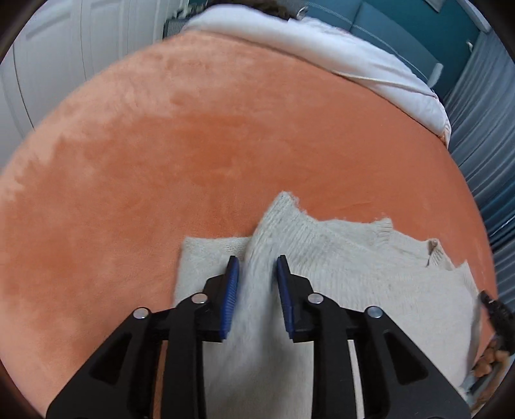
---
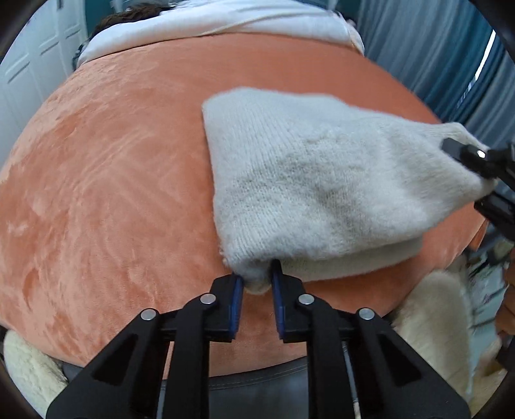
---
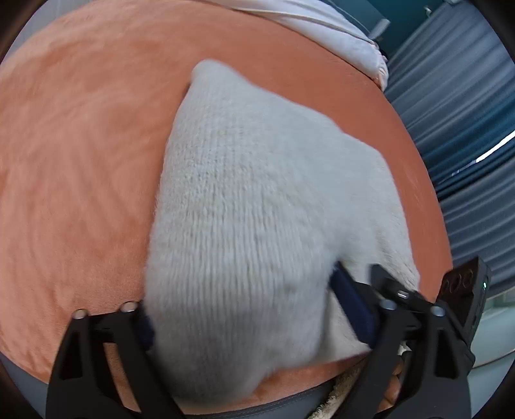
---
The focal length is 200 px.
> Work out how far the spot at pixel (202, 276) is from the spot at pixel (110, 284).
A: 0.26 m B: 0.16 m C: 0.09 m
C
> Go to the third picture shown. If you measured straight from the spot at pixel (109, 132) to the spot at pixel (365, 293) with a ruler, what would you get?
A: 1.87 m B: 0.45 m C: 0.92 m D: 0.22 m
D
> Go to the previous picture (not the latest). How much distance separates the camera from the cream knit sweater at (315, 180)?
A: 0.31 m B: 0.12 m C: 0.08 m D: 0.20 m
B
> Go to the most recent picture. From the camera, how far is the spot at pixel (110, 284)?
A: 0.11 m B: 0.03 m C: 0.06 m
A
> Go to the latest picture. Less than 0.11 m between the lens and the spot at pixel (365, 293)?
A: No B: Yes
B
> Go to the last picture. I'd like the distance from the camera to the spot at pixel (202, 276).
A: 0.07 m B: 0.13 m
A
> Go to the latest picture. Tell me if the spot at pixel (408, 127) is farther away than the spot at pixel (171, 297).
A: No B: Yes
B
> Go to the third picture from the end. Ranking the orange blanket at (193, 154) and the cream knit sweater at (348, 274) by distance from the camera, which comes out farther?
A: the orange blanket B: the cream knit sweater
A
